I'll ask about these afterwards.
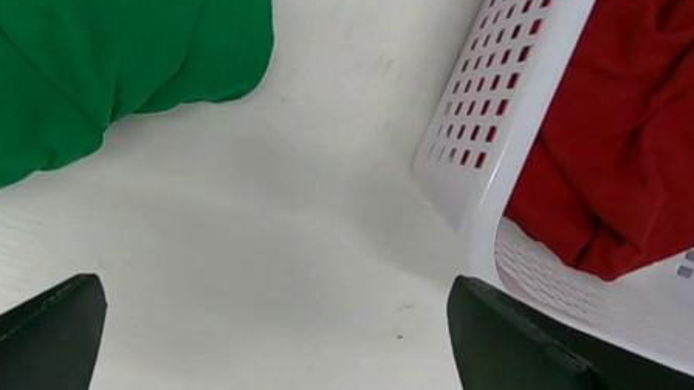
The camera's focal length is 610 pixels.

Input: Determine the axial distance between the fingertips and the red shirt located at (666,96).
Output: Roughly 0.152 m
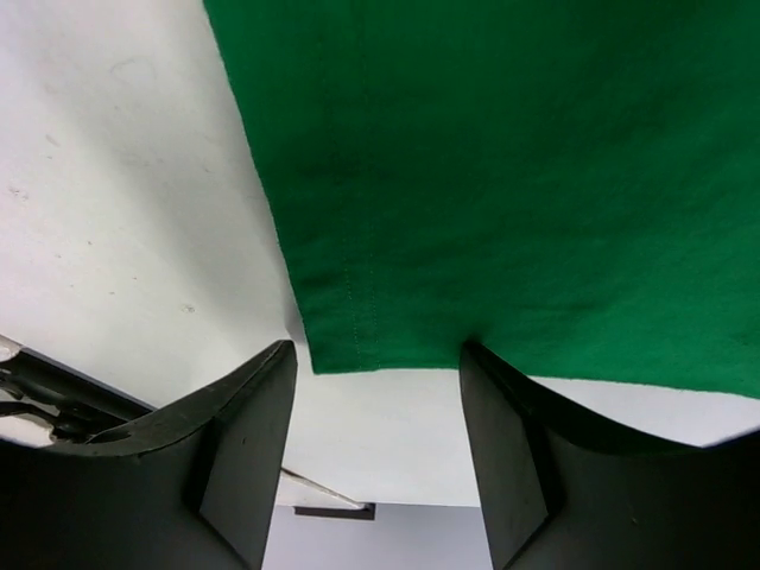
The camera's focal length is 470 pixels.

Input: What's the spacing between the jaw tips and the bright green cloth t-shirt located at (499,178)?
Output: Roughly 0.079 m
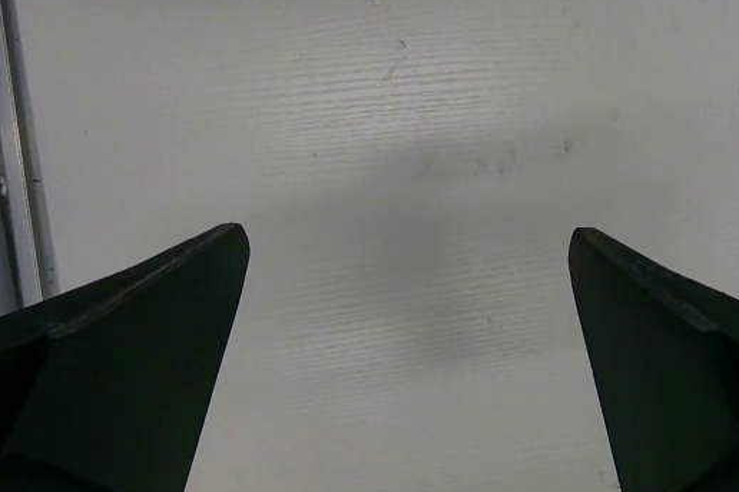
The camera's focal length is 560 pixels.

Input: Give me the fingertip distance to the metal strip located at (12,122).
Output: Roughly 0.263 m
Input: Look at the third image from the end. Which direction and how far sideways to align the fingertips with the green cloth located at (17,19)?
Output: Left: 0.073 m
